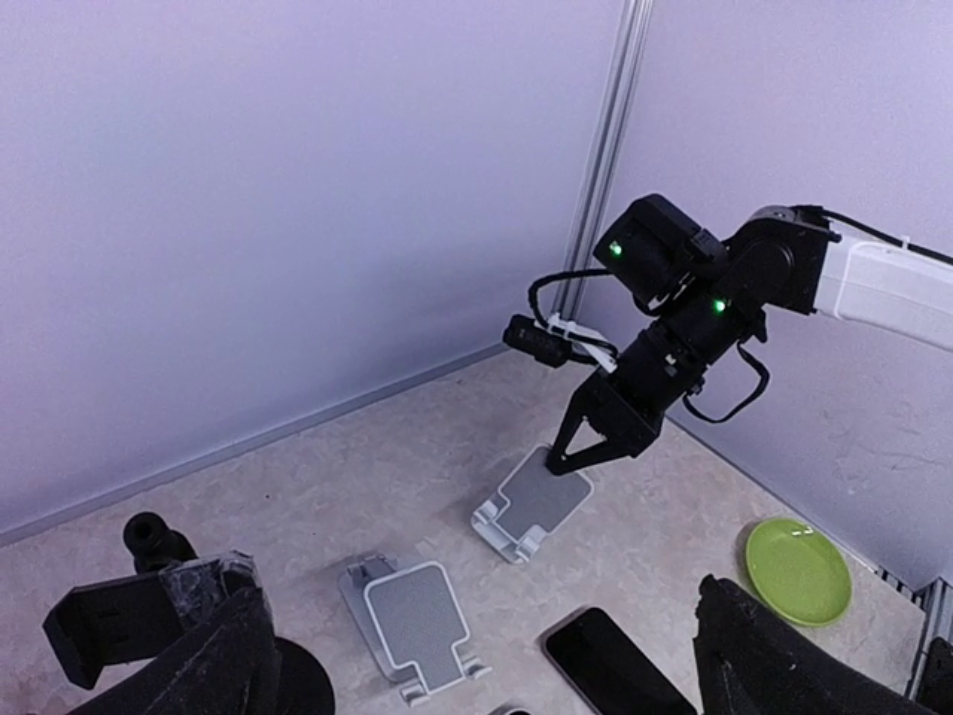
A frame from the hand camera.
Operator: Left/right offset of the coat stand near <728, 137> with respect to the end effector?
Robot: not in view
Operator: Which side of the fingers is the empty phone stand near <530, 505> on, and how far over?
Robot: right 4.6 cm
